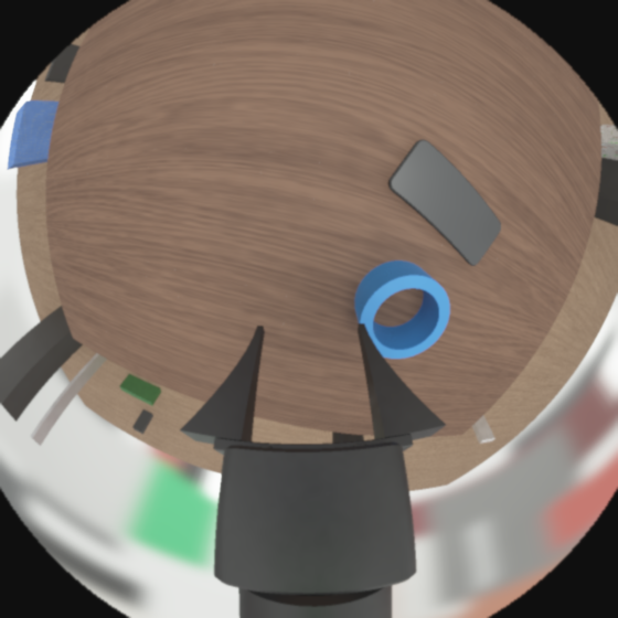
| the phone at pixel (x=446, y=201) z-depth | 18.7 centimetres |
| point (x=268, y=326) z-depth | 28.6 centimetres |
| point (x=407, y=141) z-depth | 16.7 centimetres |
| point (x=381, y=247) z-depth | 22.8 centimetres |
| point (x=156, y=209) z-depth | 21.3 centimetres |
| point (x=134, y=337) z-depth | 32.1 centimetres |
